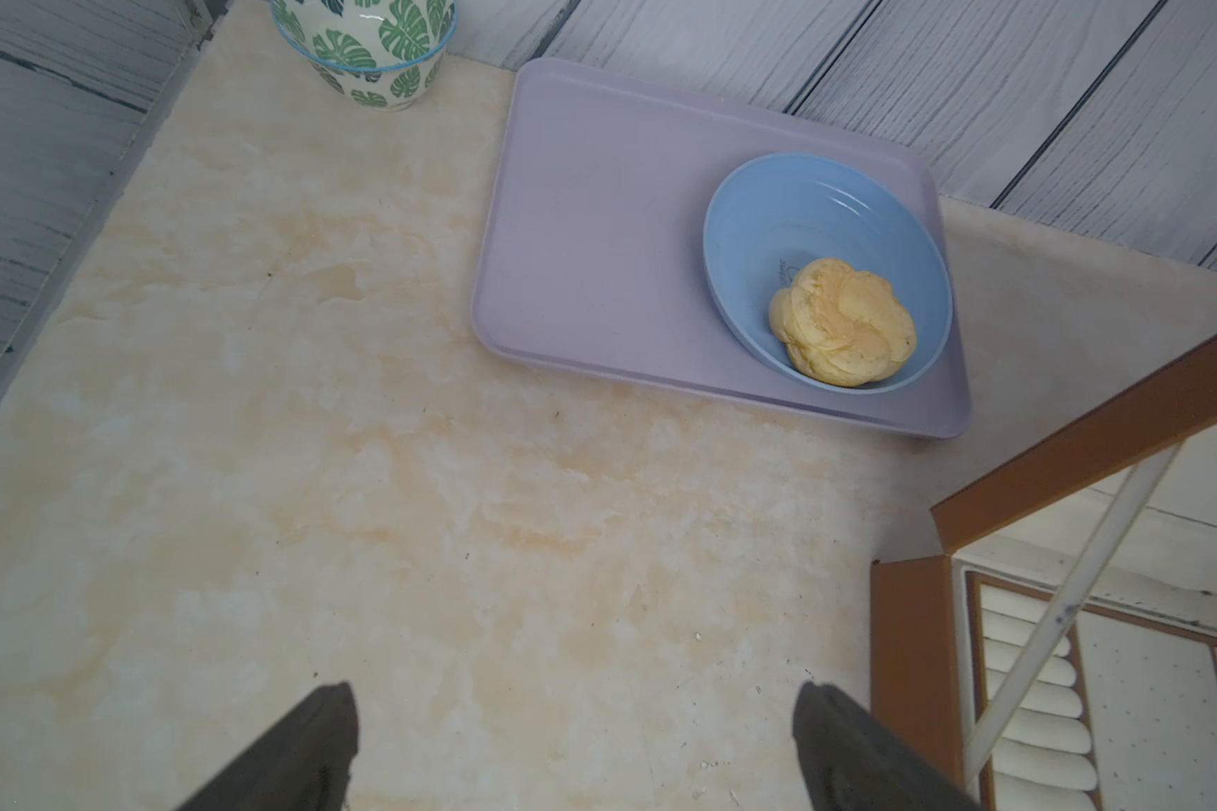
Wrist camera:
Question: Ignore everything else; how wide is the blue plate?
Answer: 19.1 cm

